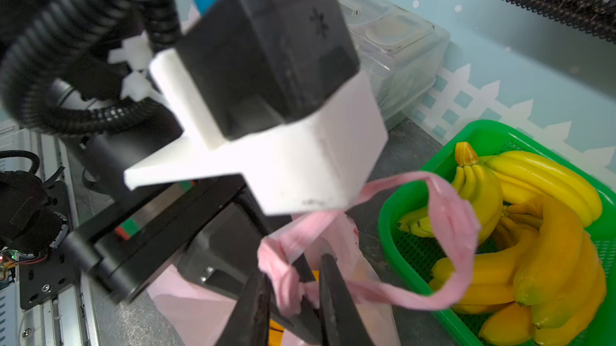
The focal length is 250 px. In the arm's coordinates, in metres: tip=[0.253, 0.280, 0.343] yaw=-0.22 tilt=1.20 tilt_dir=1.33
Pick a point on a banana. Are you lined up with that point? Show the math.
Banana: at (551, 338)
Where the gripper would land if lowered vertically: (292, 282)
Gap right in the image ≈ 0.323 m
Gap up in the image ≈ 0.010 m (as if seen from straight overhead; perspective puts the point's pixel below the landing spot)
Image right, in the arm's axes = (cos(yaw), sin(yaw)) = (cos(-0.22), sin(-0.22)) = (0.976, -0.218)
Image up, in the arm's axes = (-sin(yaw), cos(yaw)) = (0.218, 0.976)
Move = gap right × image right + gap up × image up = 0.323 × (0.976, -0.218) + 0.010 × (0.218, 0.976) = (0.317, -0.061) m
Goal = tip + move = (0.253, 0.280) + (0.317, -0.061) = (0.570, 0.219) m
Distance to move = √(0.317² + (-0.061)²) = 0.323 m
Lined up (within 0.02 m)? 0.323 ≥ 0.02, so no
